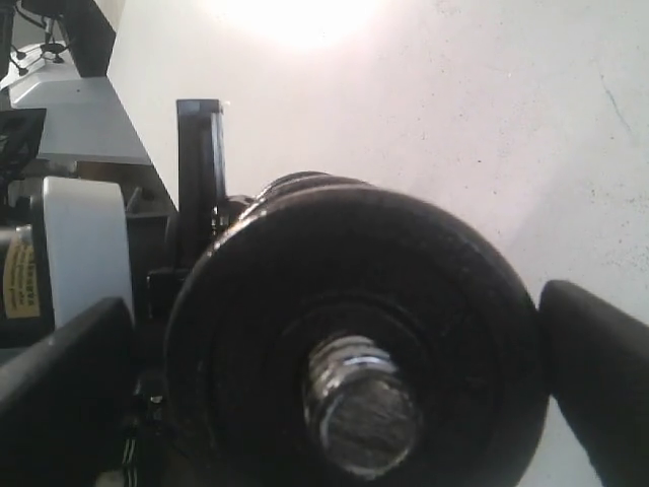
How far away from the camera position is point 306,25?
0.523 metres

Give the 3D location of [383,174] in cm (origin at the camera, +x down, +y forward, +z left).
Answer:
(-3.8, 40.4, -4.9)

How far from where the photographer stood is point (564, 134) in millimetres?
299

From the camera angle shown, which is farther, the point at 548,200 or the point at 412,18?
the point at 412,18

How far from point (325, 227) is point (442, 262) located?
0.077ft

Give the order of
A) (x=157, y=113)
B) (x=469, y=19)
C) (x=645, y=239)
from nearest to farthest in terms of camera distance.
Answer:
1. (x=645, y=239)
2. (x=469, y=19)
3. (x=157, y=113)

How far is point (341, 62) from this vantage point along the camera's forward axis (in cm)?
47.0

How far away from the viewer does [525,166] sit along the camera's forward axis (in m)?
0.313

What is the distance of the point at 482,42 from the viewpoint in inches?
13.92

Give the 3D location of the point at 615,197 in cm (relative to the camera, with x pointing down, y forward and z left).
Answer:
(-1.2, 27.1, -15.7)

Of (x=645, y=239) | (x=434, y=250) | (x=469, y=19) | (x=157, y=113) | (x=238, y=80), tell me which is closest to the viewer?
(x=434, y=250)

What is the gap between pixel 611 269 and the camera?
26.7 centimetres

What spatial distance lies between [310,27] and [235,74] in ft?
0.473

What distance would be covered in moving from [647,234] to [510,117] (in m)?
0.111

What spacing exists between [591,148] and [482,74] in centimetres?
9.7

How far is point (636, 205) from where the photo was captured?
0.863 feet

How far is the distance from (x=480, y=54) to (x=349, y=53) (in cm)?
14.5

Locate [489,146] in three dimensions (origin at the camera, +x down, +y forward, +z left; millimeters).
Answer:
(-49, 335, -111)

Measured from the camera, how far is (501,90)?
336 millimetres

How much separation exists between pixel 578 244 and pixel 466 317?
217mm

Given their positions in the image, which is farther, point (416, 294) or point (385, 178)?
point (385, 178)

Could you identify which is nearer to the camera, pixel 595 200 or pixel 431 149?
pixel 595 200

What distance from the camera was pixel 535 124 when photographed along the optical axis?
0.313 m
